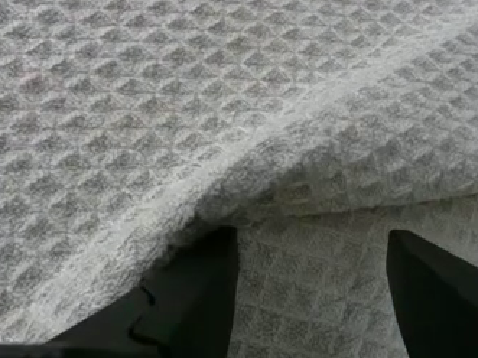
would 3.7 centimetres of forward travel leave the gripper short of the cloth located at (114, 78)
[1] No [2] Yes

[1]

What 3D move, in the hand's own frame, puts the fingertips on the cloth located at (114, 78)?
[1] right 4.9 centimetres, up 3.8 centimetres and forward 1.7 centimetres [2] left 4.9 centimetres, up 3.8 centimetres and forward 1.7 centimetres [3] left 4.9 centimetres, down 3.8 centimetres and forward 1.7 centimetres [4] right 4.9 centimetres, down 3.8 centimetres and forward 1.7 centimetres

[2]

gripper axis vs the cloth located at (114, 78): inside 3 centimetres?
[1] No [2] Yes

[1]

